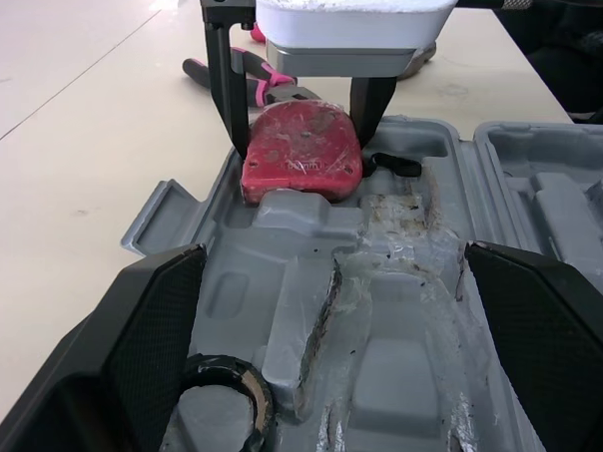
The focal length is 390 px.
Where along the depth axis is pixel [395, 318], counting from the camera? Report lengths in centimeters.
14.9 cm
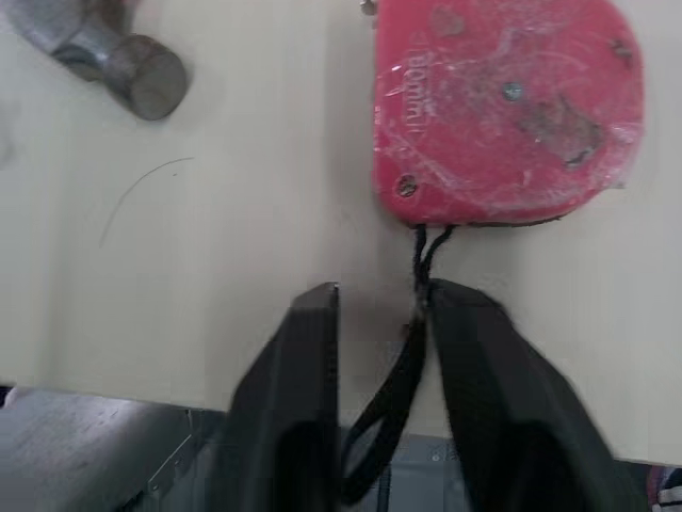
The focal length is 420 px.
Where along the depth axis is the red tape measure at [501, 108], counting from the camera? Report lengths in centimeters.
8.9 cm
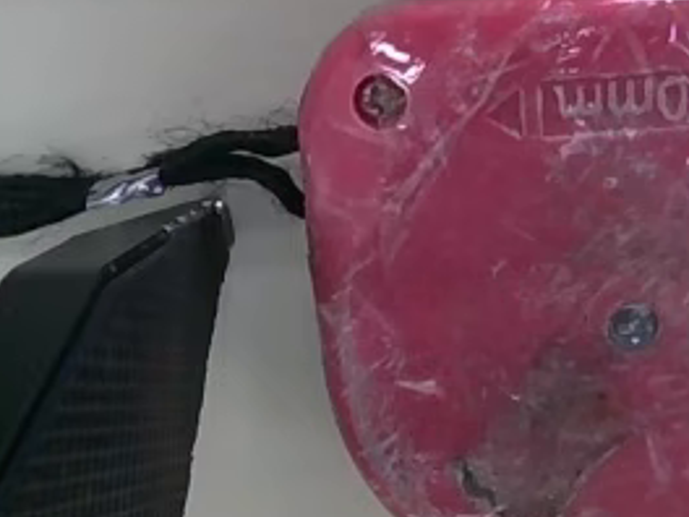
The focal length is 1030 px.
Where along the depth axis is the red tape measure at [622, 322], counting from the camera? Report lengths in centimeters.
9.1 cm
